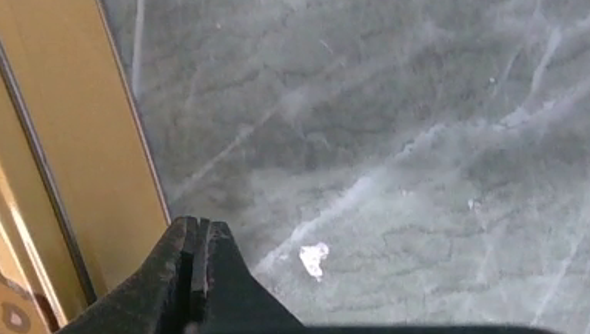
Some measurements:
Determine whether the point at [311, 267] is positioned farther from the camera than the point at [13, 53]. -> Yes.
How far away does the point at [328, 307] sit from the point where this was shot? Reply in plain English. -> 18.2 centimeters or so.
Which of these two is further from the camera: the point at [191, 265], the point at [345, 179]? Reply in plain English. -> It would be the point at [345, 179].
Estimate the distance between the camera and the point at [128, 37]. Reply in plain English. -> The camera is 16.6 centimeters from the point at [128, 37].
